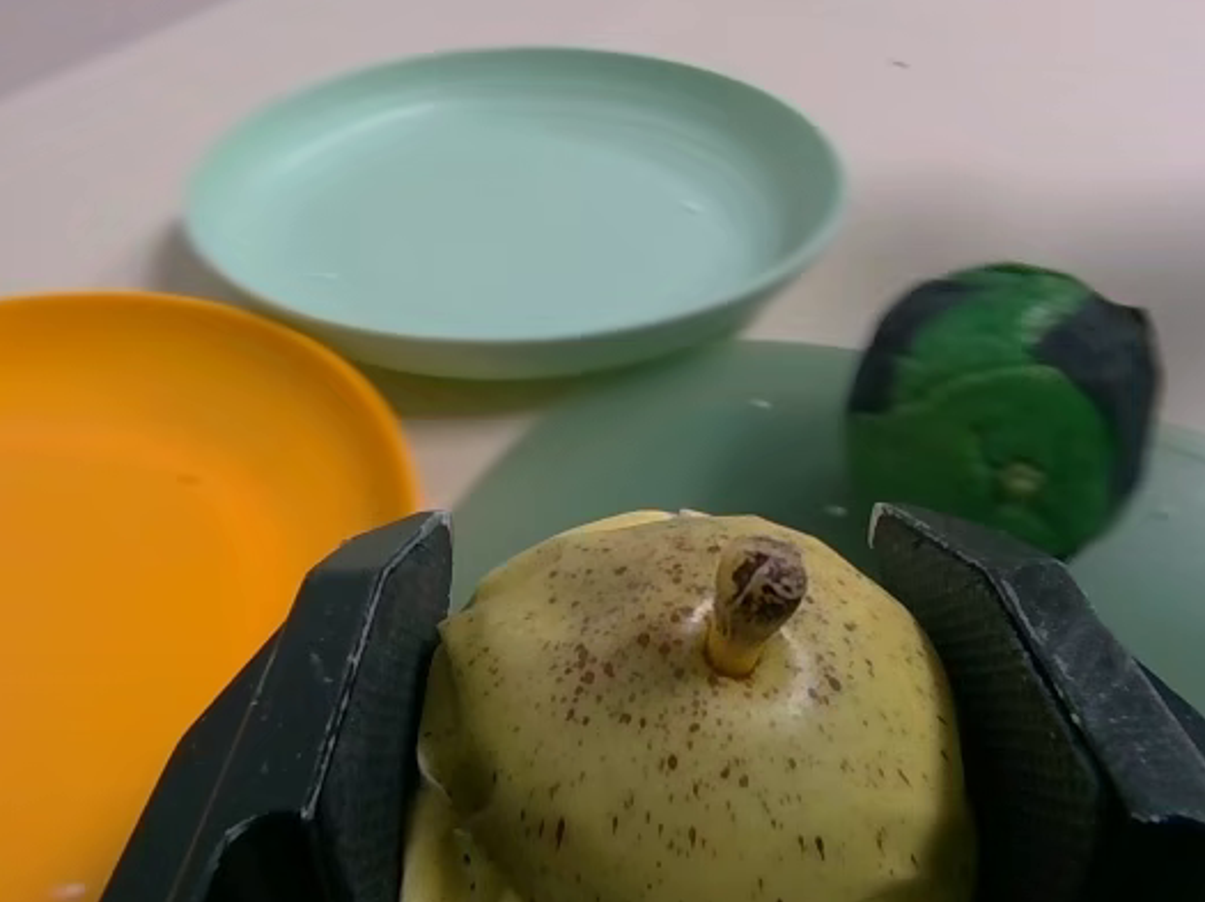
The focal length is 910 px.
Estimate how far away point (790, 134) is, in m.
0.29
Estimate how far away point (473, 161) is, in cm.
31.3
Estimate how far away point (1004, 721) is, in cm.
7.1
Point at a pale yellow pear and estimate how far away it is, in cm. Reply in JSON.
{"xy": [696, 802], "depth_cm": 6.5}
